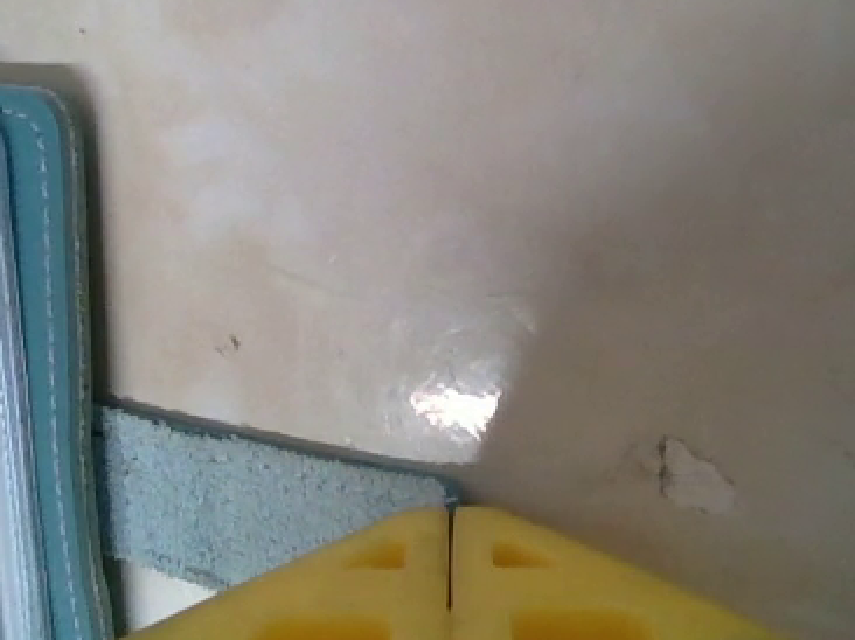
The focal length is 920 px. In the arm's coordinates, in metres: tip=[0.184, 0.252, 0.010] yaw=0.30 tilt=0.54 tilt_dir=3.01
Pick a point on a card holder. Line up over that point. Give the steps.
Card holder: pixel (52, 339)
Where the gripper would land: (470, 538)
Offset right in the picture ≈ -0.052 m
Offset up in the picture ≈ 0.015 m
Picture right, in the arm's axes = (cos(yaw), sin(yaw)) = (cos(0.30), sin(0.30)) = (0.955, 0.296)
Picture up, in the arm's axes = (-sin(yaw), cos(yaw)) = (-0.296, 0.955)
Move = offset right · picture right + offset up · picture up = -0.052 · (0.955, 0.296) + 0.015 · (-0.296, 0.955) = (-0.054, -0.001) m
New position = tip + move = (0.184, 0.252) + (-0.054, -0.001) = (0.130, 0.251) m
Length of the move = √((-0.054)² + (-0.001)²) = 0.054 m
Already lined up (within 0.02 m)? 0.054 ≥ 0.02, so no
